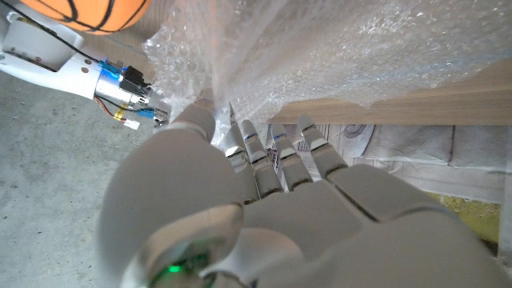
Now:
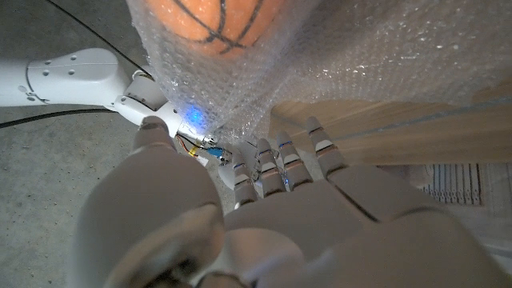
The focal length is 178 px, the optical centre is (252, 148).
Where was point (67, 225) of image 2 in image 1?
out of view
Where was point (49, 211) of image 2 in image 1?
out of view
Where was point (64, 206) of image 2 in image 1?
out of view
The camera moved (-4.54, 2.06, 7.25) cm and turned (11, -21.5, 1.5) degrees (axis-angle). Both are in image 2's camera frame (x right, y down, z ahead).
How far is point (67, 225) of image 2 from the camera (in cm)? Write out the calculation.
Same point in image 1: out of view, so can't triangulate
Depth ≈ 56.0 cm
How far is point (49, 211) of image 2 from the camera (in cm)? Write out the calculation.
Same point in image 1: out of view, so can't triangulate
Depth ≈ 55.0 cm
